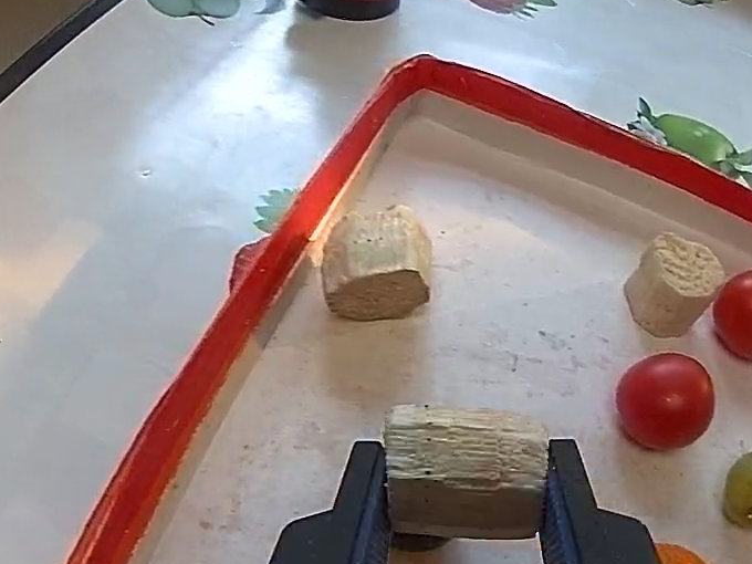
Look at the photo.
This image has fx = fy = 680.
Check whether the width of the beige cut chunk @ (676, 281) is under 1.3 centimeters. no
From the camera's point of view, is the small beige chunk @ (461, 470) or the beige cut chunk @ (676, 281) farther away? the beige cut chunk
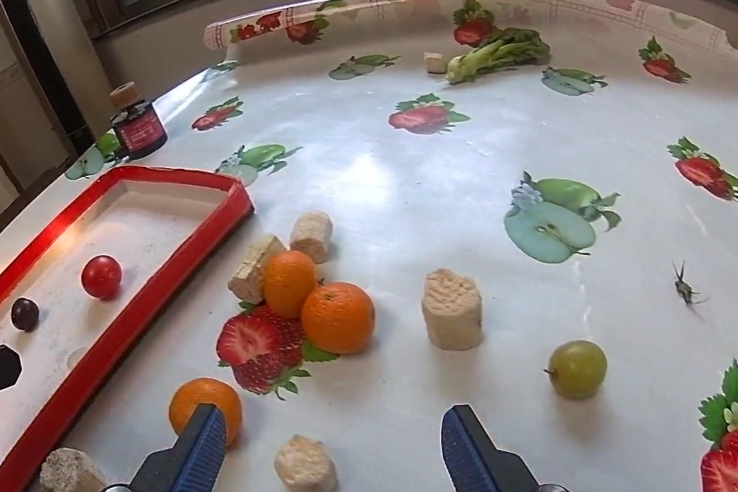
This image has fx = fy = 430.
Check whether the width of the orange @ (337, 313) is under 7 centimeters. yes
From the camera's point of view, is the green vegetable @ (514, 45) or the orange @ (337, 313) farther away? the green vegetable
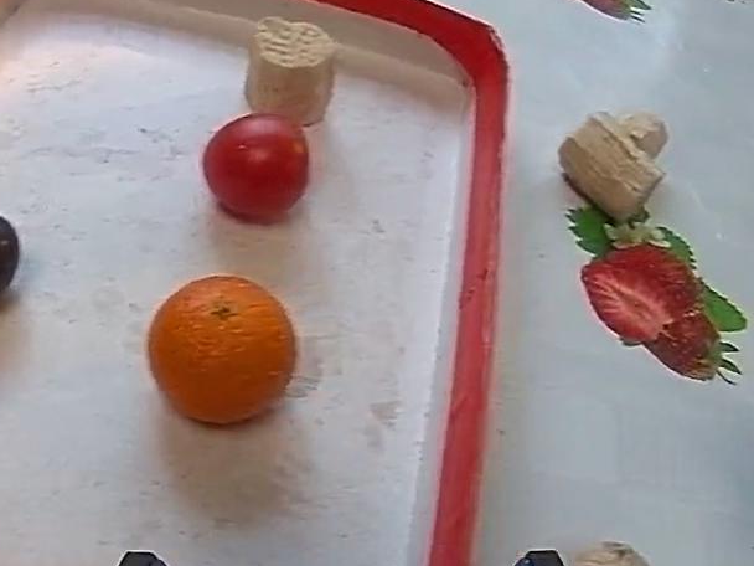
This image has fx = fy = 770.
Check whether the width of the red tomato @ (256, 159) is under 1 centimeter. no
